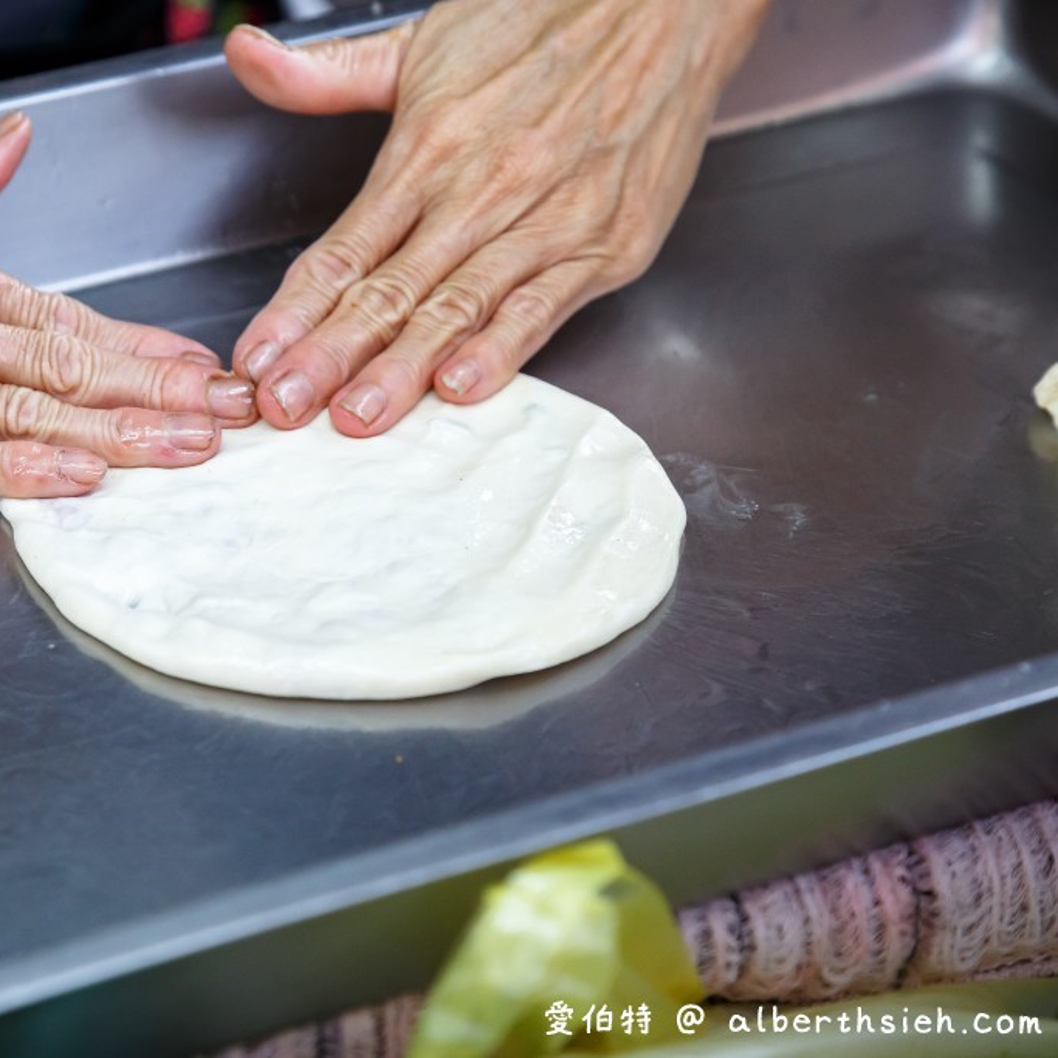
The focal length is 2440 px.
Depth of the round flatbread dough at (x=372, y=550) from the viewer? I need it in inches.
25.4 inches
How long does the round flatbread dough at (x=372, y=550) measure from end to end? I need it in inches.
6.7 inches
